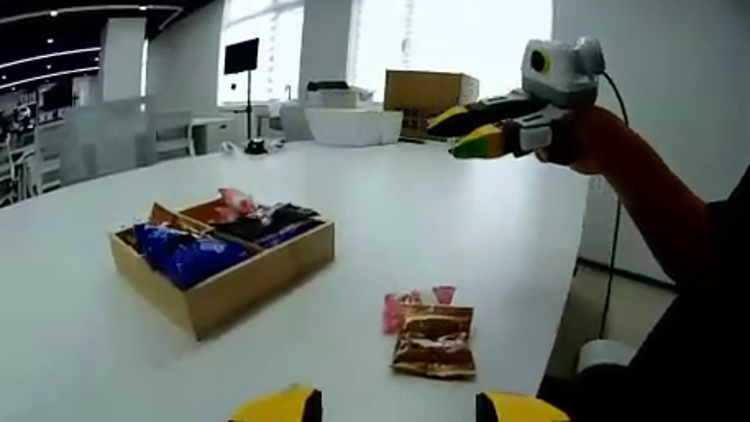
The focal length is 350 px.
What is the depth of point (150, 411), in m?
0.165
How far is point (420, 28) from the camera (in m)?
2.396
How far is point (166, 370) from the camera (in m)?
0.204
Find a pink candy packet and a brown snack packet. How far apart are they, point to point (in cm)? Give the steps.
Pink candy packet: pixel (442, 294), depth ≈ 30.6 cm
Brown snack packet: pixel (430, 350), depth ≈ 25.0 cm
Difference across the image ≈ 3.7 cm
Depth difference = 30.6 − 25.0 = 5.6 cm
Total distance = √(difference across the image² + depth difference²) = √(3.7² + 5.6²) = 6.7 cm
